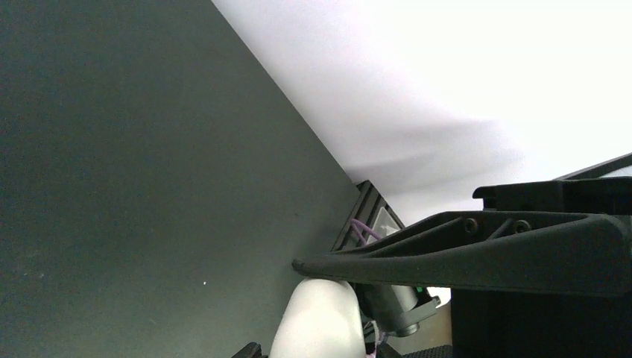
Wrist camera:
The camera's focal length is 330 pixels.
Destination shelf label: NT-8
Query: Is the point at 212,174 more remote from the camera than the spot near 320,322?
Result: Yes.
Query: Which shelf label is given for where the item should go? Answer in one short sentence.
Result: The item should go to shelf NT-8.
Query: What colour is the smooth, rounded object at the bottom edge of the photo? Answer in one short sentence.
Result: The rounded object is white.
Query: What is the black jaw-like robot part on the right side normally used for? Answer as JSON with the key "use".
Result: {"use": "gripping objects"}
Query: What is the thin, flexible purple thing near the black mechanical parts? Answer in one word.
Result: Wire
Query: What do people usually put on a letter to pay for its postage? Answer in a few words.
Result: A postage stamp
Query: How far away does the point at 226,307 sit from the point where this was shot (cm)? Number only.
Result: 35.8
